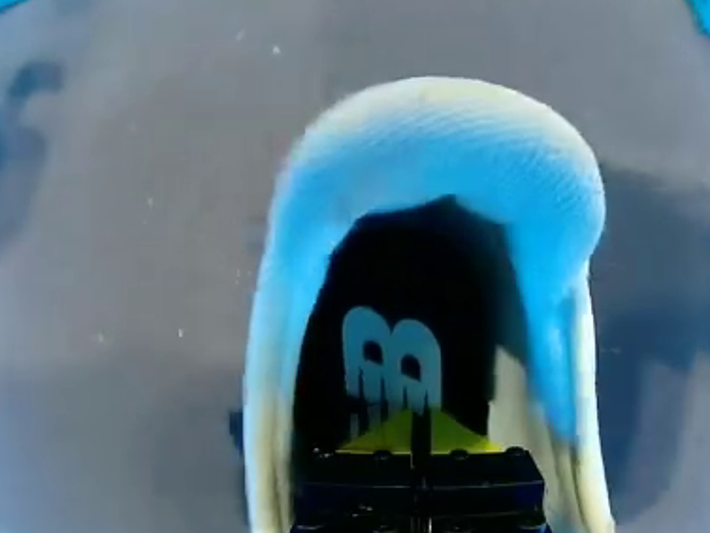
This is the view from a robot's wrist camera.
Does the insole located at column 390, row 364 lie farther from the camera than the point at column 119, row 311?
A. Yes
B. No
B
